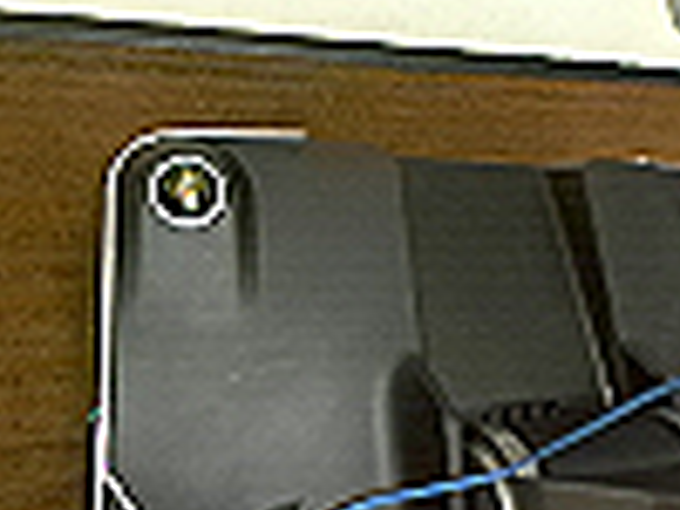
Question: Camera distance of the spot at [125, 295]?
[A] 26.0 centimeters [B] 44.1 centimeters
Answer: B

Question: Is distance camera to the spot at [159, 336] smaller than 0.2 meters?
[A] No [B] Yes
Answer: A

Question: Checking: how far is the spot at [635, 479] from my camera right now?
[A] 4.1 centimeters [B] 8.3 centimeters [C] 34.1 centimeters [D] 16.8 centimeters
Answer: C

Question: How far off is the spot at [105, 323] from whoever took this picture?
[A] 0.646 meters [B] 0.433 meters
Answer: B

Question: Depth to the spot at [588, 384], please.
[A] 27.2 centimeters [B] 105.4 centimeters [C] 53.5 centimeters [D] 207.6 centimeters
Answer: C

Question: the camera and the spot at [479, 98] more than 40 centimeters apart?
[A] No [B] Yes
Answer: B

